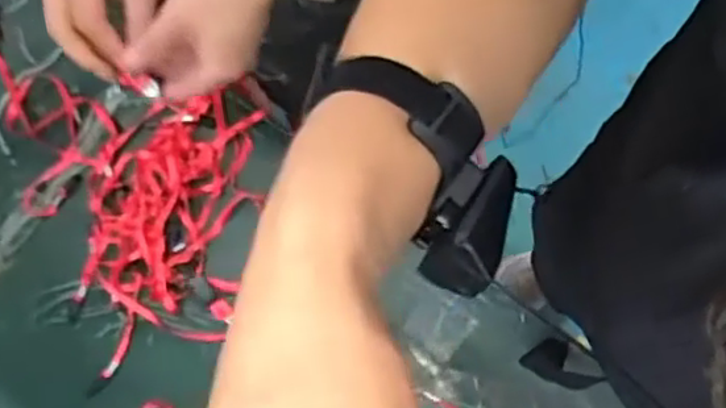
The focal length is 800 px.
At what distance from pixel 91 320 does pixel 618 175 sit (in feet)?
1.873

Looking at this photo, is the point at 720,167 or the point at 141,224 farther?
the point at 141,224

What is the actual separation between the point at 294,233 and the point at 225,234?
0.567m

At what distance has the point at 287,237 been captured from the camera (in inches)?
10.76

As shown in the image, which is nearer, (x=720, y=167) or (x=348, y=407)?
(x=348, y=407)

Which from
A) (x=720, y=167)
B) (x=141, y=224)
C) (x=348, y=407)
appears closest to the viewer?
(x=348, y=407)

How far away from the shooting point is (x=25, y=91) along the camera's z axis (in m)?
0.906

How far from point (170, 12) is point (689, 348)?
436 millimetres

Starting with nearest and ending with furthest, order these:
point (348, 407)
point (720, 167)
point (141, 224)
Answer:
point (348, 407), point (720, 167), point (141, 224)

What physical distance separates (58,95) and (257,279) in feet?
2.252

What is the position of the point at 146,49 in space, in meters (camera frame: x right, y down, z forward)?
(-0.153, -0.112, 0.632)

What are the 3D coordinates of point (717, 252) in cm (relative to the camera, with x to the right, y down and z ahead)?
(16.1, 2.2, 34.3)

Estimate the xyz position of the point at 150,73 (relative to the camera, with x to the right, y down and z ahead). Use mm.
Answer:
(-155, -98, 653)

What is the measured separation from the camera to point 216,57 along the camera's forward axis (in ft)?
2.077

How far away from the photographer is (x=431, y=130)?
324mm

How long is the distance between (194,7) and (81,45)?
98 millimetres

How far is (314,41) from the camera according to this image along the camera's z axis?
3.446 ft

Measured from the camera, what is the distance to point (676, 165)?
0.375 metres

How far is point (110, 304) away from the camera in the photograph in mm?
823

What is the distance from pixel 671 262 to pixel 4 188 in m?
0.708

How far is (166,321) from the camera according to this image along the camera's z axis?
80.7 cm

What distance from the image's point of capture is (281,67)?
107.6 cm
